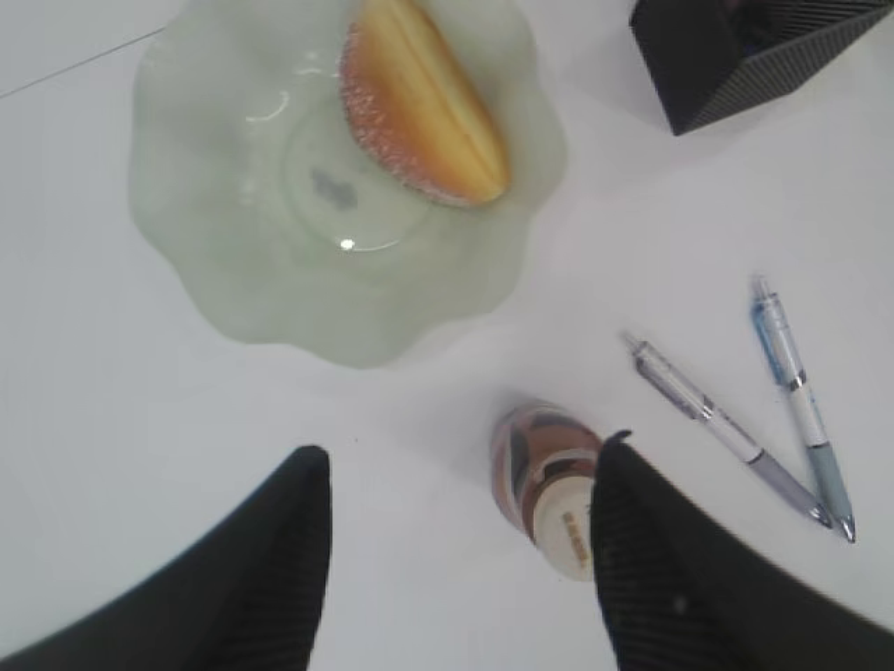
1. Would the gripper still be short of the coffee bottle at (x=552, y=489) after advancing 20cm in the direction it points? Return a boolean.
false
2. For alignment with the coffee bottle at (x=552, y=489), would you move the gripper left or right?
right
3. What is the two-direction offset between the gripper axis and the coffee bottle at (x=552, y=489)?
3.2cm right; 6.5cm down
